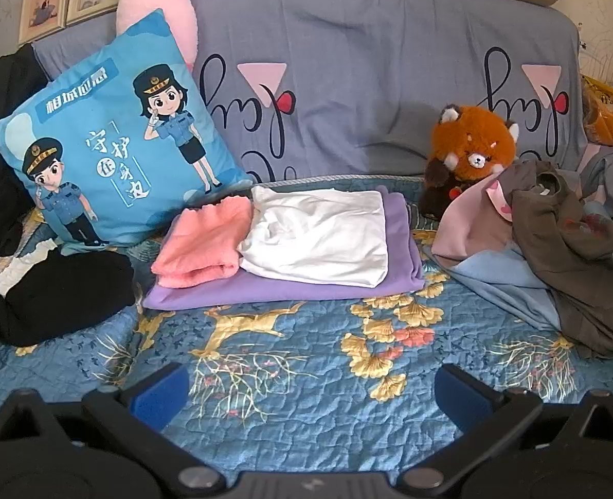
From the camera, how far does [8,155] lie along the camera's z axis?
541mm

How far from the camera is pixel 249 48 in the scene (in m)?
0.695

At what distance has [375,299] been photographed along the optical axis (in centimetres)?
50.2

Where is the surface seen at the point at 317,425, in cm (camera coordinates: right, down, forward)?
(1.1, 17.9, 36.2)

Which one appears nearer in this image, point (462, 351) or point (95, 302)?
point (462, 351)

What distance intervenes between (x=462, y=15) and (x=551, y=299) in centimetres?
56.4

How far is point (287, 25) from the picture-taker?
66.6cm

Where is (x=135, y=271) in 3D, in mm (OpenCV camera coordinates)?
(-301, 35, 622)

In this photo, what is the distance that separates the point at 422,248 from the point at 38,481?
1.953 feet

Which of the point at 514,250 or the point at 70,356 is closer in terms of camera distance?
the point at 70,356

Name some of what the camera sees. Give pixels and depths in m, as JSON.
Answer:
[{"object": "quilted cotton bedspread", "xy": [307, 389], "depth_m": 0.400}, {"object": "blue pillow", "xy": [117, 157], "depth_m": 0.598}, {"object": "folded white garment", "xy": [323, 240], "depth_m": 0.533}]

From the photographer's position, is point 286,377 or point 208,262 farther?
point 208,262

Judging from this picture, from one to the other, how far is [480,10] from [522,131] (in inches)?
10.66

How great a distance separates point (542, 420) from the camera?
0.078 meters

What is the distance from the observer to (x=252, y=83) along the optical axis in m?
0.723

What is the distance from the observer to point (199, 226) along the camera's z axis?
58.9 centimetres

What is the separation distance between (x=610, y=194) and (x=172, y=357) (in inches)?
31.05

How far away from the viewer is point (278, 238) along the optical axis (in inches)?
20.38
